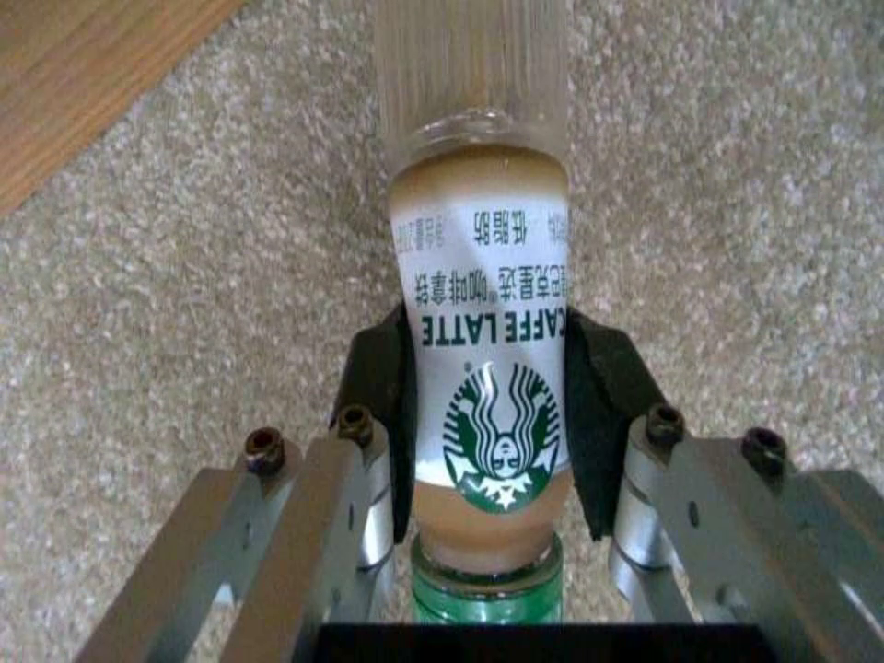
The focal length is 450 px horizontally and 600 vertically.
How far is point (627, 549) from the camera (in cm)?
9.1
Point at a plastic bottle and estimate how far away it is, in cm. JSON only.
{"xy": [471, 72], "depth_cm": 10.5}
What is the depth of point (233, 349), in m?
0.15
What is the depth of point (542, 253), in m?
0.11
